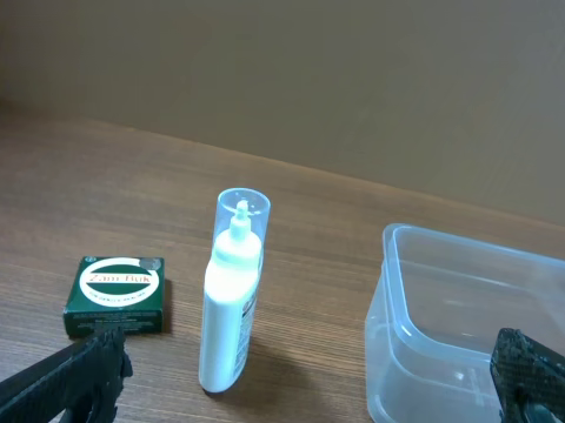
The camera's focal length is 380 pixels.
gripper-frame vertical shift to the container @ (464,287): Down 13.0 cm
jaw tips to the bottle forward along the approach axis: 10.5 cm
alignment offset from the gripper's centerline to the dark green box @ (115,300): Left 14.1 cm, down 10.6 cm
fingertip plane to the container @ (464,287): 19.6 cm
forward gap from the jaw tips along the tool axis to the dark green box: 14.8 cm
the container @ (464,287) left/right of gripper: Right
